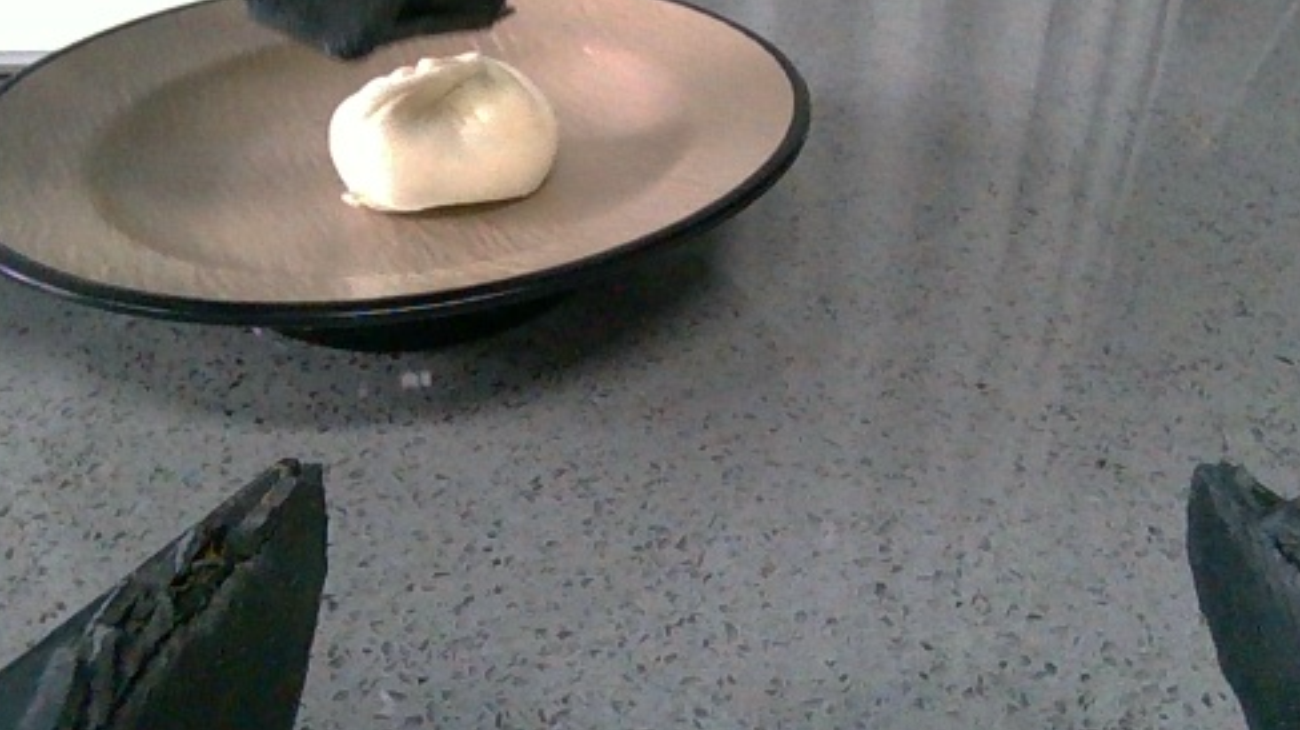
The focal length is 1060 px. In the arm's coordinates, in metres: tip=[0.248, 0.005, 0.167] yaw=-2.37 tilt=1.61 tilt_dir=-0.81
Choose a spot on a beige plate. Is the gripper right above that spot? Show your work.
Beige plate: pixel (147, 174)
Going straight down, the gripper lands: below the image
Gap right in the image ≈ -0.145 m
Gap up in the image ≈ 0.185 m
Image right, in the arm's axes = (cos(yaw), sin(yaw)) = (cos(-2.37), sin(-2.37)) = (-0.717, -0.697)
Image up, in the arm's axes = (-sin(yaw), cos(yaw)) = (0.697, -0.717)
Move = gap right × image right + gap up × image up = -0.145 × (-0.717, -0.697) + 0.185 × (0.697, -0.717) = (0.233, -0.032) m
New position = tip + move = (0.248, 0.005) + (0.233, -0.032) = (0.481, -0.027) m
Length of the move = √(0.233² + (-0.032)²) = 0.235 m
Lined up (within 0.02 m)? 0.235 ≥ 0.02, so no
